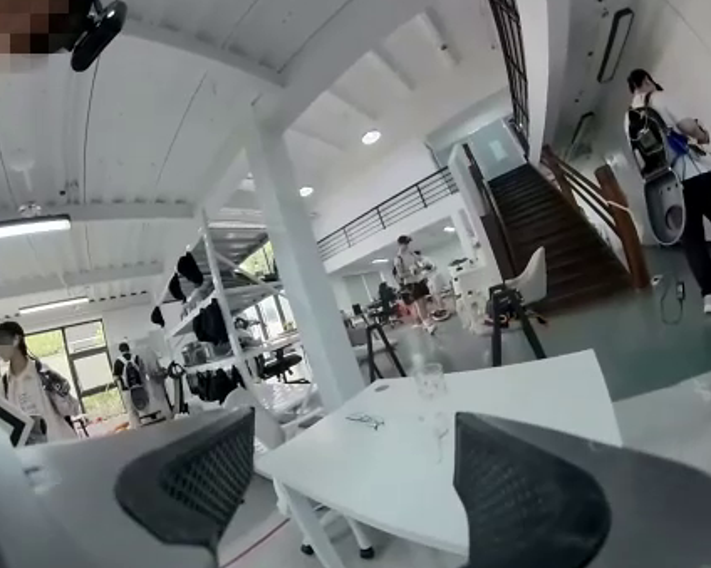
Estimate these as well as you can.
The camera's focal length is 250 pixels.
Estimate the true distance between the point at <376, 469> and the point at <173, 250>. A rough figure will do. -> Just about 4.1 meters.
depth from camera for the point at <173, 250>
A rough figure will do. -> It's roughly 3.3 meters from the lens.
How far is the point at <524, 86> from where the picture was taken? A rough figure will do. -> Depth: 2.9 meters.
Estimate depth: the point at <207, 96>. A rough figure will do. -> Roughly 1.4 meters.
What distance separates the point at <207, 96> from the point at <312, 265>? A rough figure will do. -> My estimate is 1.5 meters.
